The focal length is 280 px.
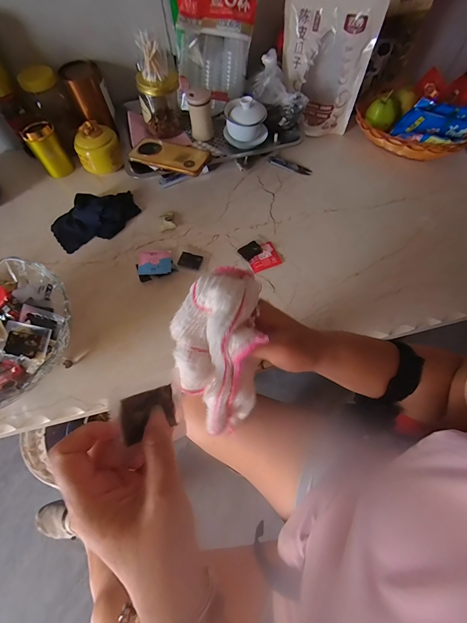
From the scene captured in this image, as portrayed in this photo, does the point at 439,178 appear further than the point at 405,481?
Yes

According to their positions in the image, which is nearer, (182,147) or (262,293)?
(262,293)

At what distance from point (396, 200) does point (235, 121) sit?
0.38m

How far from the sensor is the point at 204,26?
0.57 metres

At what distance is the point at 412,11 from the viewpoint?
0.64 m

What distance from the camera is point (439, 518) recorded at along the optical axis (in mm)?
177

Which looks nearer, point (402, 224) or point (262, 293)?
point (262, 293)

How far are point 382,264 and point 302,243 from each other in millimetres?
157

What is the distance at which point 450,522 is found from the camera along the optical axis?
0.17m

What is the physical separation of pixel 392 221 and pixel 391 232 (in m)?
0.03

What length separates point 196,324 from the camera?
23.6cm

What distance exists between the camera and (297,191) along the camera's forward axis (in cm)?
63.2

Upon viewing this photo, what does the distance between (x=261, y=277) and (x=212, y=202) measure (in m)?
0.22

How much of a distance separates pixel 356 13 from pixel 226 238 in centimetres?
48.3

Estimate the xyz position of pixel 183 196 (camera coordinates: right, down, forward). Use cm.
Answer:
(-11.1, -25.5, 62.6)

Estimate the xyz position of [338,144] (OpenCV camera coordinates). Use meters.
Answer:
(0.248, -0.395, 0.674)

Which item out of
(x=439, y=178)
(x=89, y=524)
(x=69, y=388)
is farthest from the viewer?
(x=439, y=178)

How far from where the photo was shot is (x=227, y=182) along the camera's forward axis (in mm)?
654

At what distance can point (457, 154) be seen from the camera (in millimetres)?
641

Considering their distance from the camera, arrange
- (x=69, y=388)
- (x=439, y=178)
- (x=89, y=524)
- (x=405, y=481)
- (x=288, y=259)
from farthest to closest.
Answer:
(x=439, y=178) → (x=288, y=259) → (x=69, y=388) → (x=405, y=481) → (x=89, y=524)

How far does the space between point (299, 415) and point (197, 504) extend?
0.45 meters

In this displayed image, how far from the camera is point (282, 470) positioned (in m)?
0.45

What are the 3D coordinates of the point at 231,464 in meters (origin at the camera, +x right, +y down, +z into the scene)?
(-0.003, 0.254, 0.473)
